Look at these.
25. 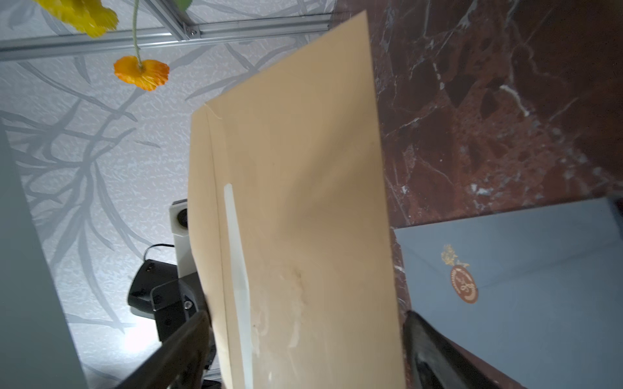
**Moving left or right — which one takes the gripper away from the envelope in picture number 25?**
left

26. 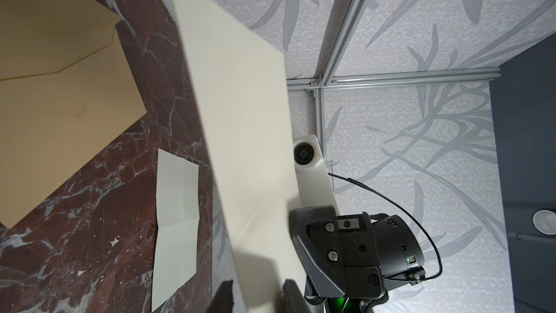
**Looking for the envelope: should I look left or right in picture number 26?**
left

